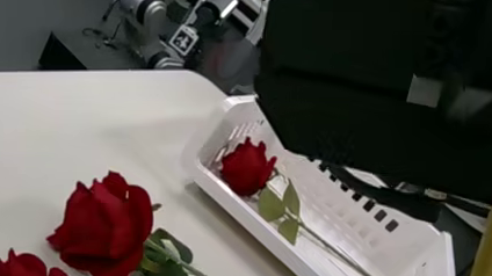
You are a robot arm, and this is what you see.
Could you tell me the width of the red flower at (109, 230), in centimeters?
6.8 cm

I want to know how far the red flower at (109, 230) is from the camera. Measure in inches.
13.9 in

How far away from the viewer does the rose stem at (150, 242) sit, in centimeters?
40.3 cm

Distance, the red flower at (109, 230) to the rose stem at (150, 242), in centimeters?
5.4 cm

